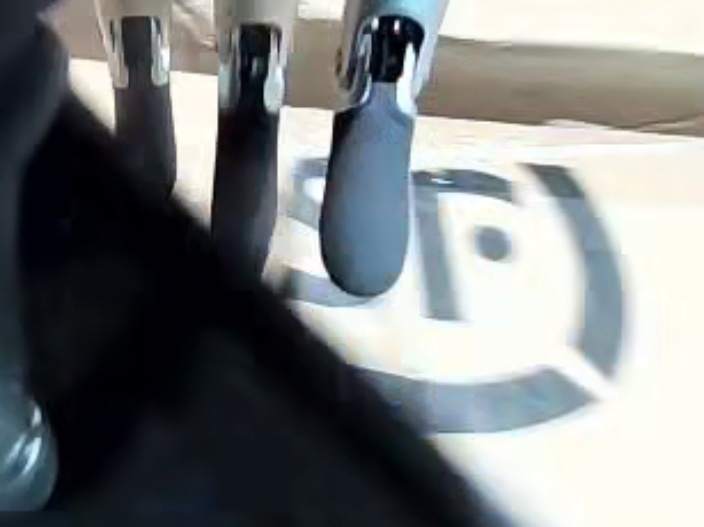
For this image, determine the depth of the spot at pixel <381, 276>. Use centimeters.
10.9
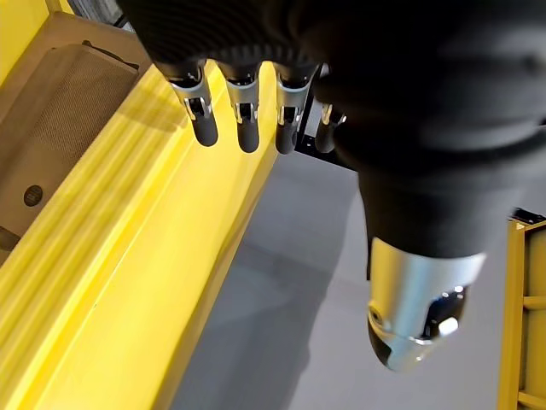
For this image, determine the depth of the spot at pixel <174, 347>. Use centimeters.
38.0
